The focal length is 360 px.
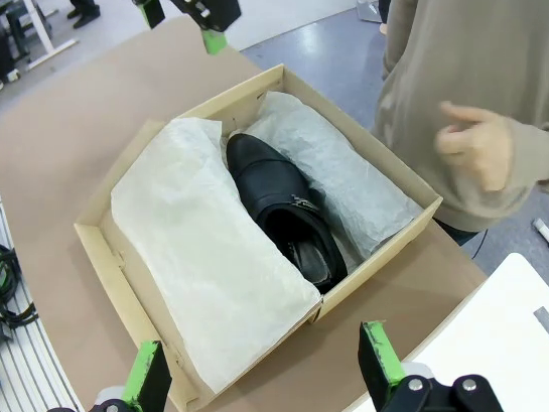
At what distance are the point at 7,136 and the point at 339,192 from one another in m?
0.74

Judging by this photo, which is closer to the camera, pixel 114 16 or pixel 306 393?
pixel 306 393

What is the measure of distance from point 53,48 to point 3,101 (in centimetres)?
57.9

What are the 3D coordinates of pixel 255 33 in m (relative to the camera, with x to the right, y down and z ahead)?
(-0.126, -1.188, 2.318)

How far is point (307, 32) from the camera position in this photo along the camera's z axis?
2358mm

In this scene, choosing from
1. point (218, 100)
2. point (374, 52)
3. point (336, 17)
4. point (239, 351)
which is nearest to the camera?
point (239, 351)

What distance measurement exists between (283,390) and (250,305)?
0.13 meters

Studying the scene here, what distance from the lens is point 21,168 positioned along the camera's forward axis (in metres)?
0.61

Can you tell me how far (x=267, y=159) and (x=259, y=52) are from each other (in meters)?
1.97

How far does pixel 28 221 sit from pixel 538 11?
2.783 feet

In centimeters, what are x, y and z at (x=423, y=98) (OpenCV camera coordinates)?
(22.9, -16.6, 51.2)

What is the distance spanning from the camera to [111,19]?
2.55m

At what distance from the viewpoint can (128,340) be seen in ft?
1.47

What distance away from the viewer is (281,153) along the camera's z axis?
1.717 ft

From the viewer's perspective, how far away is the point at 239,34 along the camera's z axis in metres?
2.32

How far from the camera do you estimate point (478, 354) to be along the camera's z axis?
36.7 centimetres

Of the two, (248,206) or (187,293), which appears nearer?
(187,293)

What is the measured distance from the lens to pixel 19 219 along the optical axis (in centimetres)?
55.2

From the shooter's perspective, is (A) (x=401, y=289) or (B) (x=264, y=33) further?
(B) (x=264, y=33)

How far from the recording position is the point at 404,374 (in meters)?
0.10

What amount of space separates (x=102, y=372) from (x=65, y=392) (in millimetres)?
196

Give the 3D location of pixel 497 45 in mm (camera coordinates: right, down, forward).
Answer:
(293, -212, 383)

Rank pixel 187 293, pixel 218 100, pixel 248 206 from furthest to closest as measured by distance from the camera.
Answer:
pixel 218 100 > pixel 248 206 > pixel 187 293
